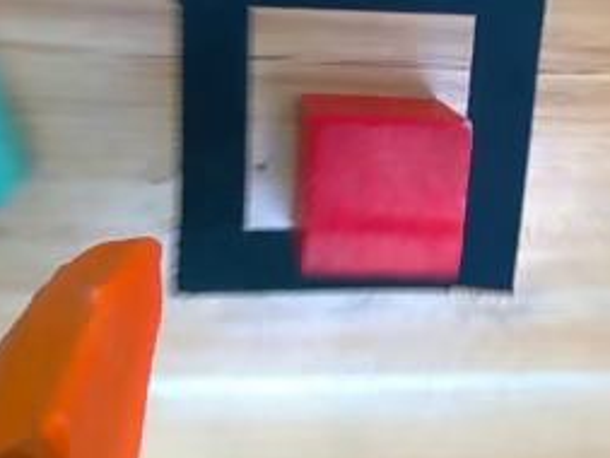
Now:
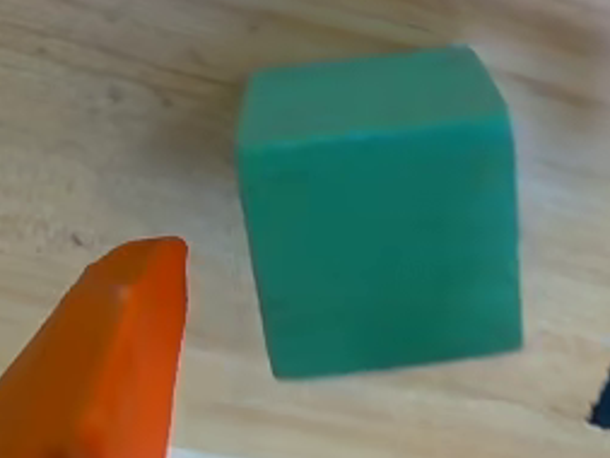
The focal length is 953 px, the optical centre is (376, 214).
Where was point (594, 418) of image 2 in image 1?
[182, 284]
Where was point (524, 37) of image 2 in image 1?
[10, 15]
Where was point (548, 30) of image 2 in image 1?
[24, 6]
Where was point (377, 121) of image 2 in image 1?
out of view
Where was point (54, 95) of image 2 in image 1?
out of view
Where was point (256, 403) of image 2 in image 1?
out of view
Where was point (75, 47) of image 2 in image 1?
out of view
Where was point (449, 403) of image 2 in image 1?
hidden
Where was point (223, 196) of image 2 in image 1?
out of view
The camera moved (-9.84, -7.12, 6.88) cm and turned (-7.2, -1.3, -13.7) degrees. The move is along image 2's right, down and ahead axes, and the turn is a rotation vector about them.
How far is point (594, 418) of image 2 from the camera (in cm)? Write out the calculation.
Same point in image 1: (182, 284)
Lens distortion: small
Corrected for the turn = (182, 284) rotated by (7.2, 1.3, 13.7) degrees = (207, 120)
Disparity in x = 207 − 594 = -387 px
Pixels from centre = 207 − 376 = -169 px
Depth = (focal length × move right − pixels from centre × move ahead) / disparity = (953 × (-9.84) − (-169) × 6.88) / (-387) = (-9377.52 − (-1162.72)) / (-387) = -8214.8 / (-387) = 21.2 cm
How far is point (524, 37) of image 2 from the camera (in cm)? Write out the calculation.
Same point in image 1: (10, 15)
Lens distortion: small
Corrected for the turn = (10, 15) rotated by (7.2, 1.3, 13.7) degrees = (94, -193)
Disparity in x = 94 − 524 = -430 px
Pixels from centre = 94 − 376 = -282 px
Depth = (focal length × move right − pixels from centre × move ahead) / disparity = (953 × (-9.84) − (-282) × 6.88) / (-430) = (-9377.52 − (-1940.16)) / (-430) = -7437.36 / (-430) = 17.3 cm
